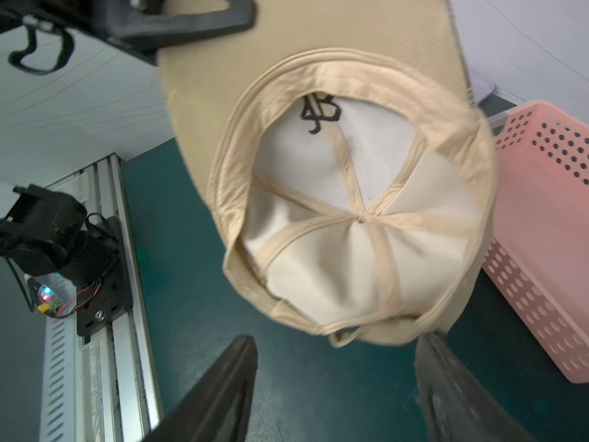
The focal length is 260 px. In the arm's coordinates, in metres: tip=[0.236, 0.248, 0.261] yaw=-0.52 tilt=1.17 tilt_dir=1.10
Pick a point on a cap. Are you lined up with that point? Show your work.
Cap: pixel (336, 146)
Spot straight below the gripper: (360, 413)
Gap right in the picture ≈ 0.001 m
Gap up in the picture ≈ 0.143 m
Picture right, in the arm's axes = (cos(yaw), sin(yaw)) = (cos(-0.52), sin(-0.52)) = (0.868, -0.497)
Picture up, in the arm's axes = (-sin(yaw), cos(yaw)) = (0.497, 0.868)
Move = gap right · picture right + gap up · picture up = 0.001 · (0.868, -0.497) + 0.143 · (0.497, 0.868) = (0.072, 0.124) m
New position = tip + move = (0.236, 0.248) + (0.072, 0.124) = (0.308, 0.372) m
Length of the move = √(0.072² + 0.124²) = 0.143 m
Lined up (within 0.02 m)? 0.143 ≥ 0.02, so no
